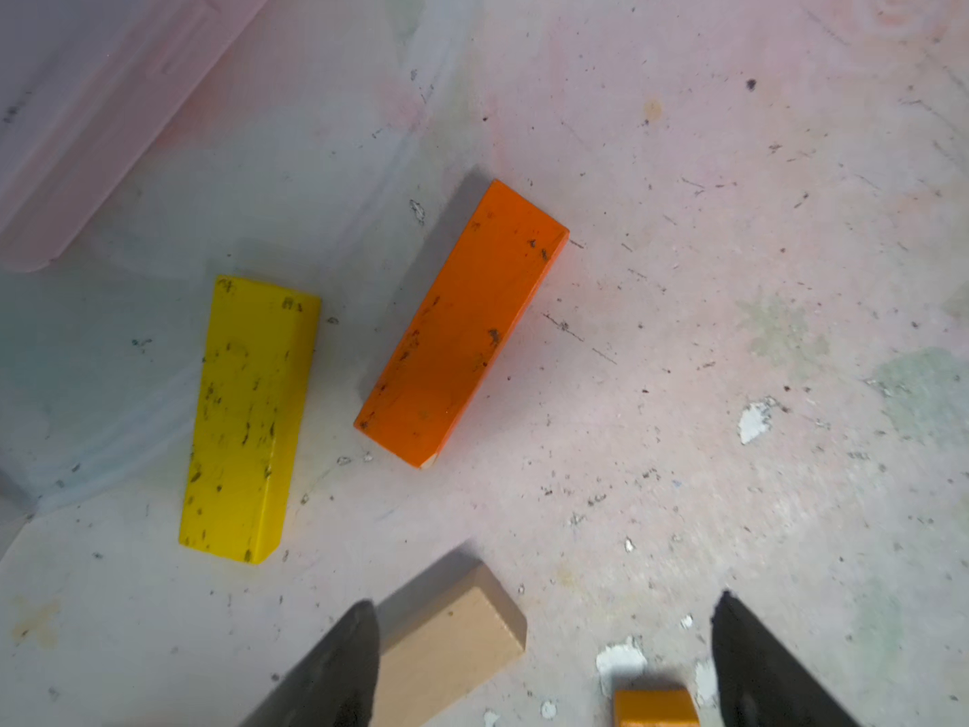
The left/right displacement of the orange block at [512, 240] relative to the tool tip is 1.1 cm to the left.
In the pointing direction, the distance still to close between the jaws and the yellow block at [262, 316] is 7.4 cm.
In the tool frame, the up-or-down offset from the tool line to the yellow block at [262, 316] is 2.9 cm up.
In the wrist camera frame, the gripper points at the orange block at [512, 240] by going up.
